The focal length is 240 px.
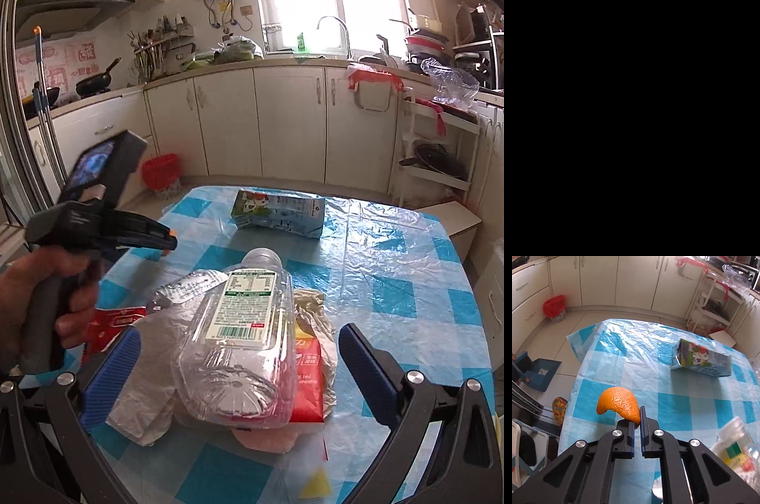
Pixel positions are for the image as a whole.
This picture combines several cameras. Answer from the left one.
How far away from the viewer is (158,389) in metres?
0.147

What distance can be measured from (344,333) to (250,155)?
1.382 metres

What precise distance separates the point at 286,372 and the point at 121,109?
156.5 centimetres

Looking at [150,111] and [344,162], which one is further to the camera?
[150,111]

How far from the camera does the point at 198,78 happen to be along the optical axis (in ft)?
3.626

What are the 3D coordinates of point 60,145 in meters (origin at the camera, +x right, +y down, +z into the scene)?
(-0.913, -0.532, 0.808)

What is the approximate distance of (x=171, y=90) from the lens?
1.188m

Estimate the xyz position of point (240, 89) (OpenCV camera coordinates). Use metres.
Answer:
(-0.048, -0.880, 1.098)

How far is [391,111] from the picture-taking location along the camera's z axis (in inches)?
34.93

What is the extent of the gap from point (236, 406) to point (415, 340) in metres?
0.201

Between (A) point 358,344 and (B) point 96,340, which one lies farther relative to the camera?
(B) point 96,340

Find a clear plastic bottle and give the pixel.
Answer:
(239, 343)

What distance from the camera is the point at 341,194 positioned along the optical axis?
1280mm

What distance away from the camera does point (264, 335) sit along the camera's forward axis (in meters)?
0.108

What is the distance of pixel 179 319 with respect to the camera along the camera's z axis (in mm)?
164

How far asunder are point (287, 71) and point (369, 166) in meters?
0.652

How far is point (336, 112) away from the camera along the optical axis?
1.016 m

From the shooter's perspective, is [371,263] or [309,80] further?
[309,80]
